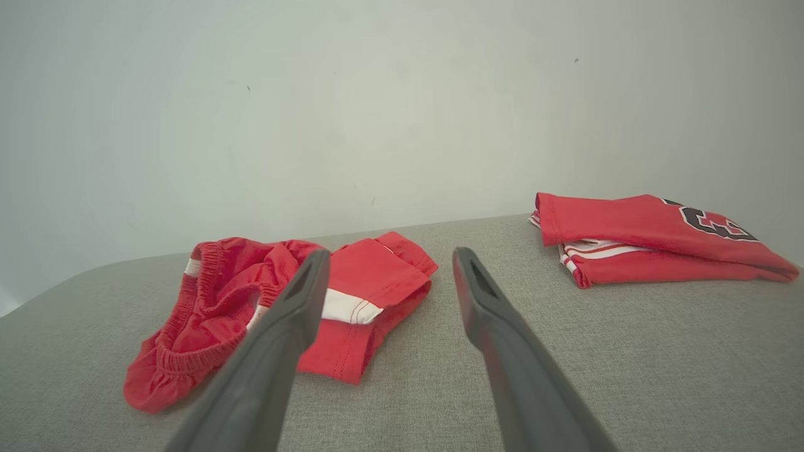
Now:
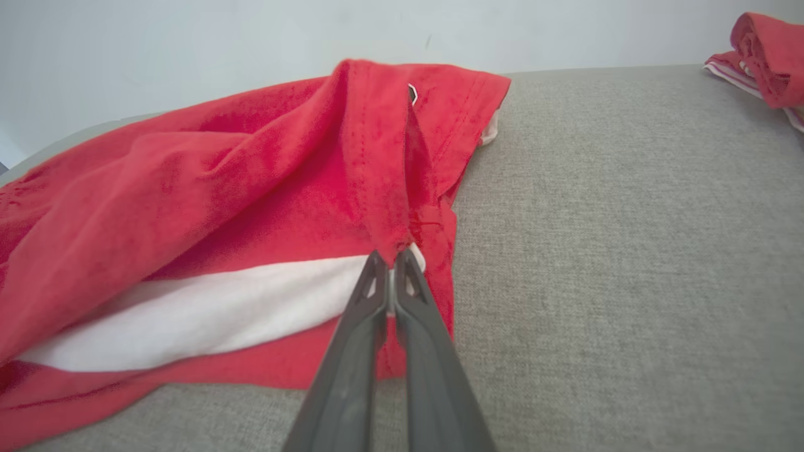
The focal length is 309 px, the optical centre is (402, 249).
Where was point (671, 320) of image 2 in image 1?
[470, 355]
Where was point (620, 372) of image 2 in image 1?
[445, 379]
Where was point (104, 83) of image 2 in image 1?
[114, 226]
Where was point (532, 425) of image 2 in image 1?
[405, 404]
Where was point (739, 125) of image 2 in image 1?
[532, 256]
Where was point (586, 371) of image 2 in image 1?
[431, 380]
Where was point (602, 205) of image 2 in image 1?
[451, 305]
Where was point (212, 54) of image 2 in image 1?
[213, 207]
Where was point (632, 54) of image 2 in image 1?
[509, 203]
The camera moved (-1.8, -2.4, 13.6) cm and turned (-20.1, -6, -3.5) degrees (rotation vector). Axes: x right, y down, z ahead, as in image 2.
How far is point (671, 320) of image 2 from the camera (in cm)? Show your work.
Same point in image 1: (470, 355)
Lens distortion: small
With the camera's turn undone = (470, 355) rotated by (20.1, 6, 3.5) degrees = (497, 249)
Shift in x = 497 - 671 = -174 px
Pixels from centre = 497 - 402 = 95 px
Depth = (focal length × move right - pixels from centre × move ahead) / shift = (309 × (-1.8) - 95 × 13.6) / (-174) = (-556.2 - 1292) / (-174) = -1848.2 / (-174) = 10.6 cm
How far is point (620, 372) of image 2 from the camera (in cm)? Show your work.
Same point in image 1: (445, 379)
Lens distortion: small
With the camera's turn undone = (445, 379) rotated by (20.1, 6, 3.5) degrees = (470, 268)
Shift in x = 470 - 620 = -150 px
Pixels from centre = 470 - 402 = 68 px
Depth = (focal length × move right - pixels from centre × move ahead) / shift = (309 × (-1.8) - 68 × 13.6) / (-150) = (-556.2 - 924.8) / (-150) = -1481 / (-150) = 9.9 cm
